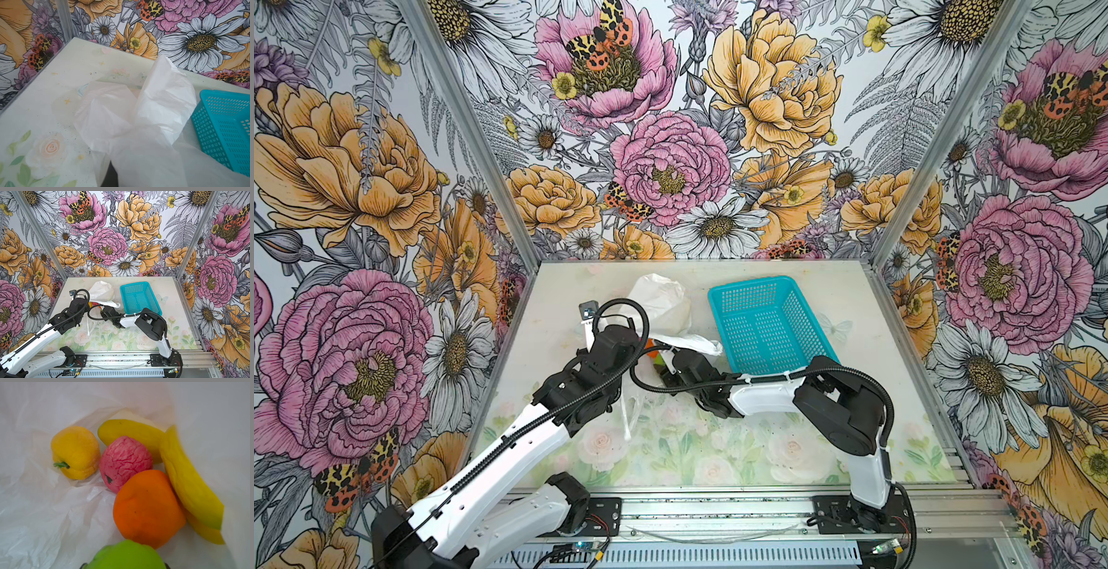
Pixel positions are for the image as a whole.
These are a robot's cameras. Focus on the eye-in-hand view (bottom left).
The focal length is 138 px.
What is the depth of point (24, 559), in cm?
15.1
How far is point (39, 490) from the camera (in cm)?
19.8
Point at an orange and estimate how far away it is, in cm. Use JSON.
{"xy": [146, 508], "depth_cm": 12.7}
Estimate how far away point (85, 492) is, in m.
0.199
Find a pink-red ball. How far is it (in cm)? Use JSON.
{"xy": [123, 462], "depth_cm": 15.2}
